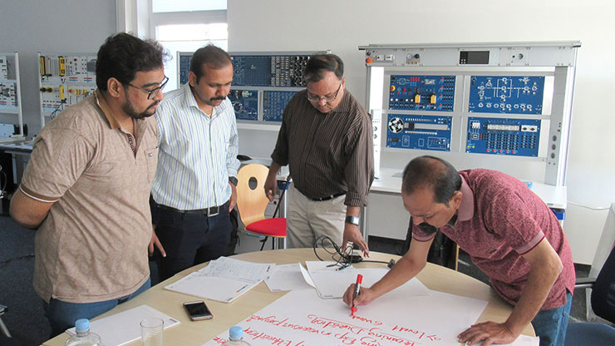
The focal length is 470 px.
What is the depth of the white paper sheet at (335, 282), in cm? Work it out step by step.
Edge pixels: (307, 273), (358, 273)
Physical span across the line of sight: about 18.5 cm
Span in pixels = 358 - 307 = 51 px
Depth = focal length * physical span / span in pixels = 470 * 18.5 / 51 = 170.5 cm
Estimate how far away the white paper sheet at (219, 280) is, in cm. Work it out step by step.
Edge pixels: (164, 288), (274, 264)
Physical span across the line of sight: about 40.2 cm
Span in pixels = sqrt((274 - 164)^2 + (288 - 264)^2) = 113 px
Depth = focal length * physical span / span in pixels = 470 * 40.2 / 113 = 167.2 cm
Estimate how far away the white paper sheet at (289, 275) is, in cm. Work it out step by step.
Edge pixels: (264, 281), (304, 277)
Physical span across the line of sight: about 14.7 cm
Span in pixels = sqrt((304 - 264)^2 + (281 - 277)^2) = 40 px
Depth = focal length * physical span / span in pixels = 470 * 14.7 / 40 = 172.7 cm
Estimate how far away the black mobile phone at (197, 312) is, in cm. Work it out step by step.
Edge pixels: (185, 311), (210, 311)
Physical span across the line of sight: about 7.8 cm
Span in pixels = 210 - 185 = 25 px
Depth = focal length * physical span / span in pixels = 470 * 7.8 / 25 = 146.6 cm
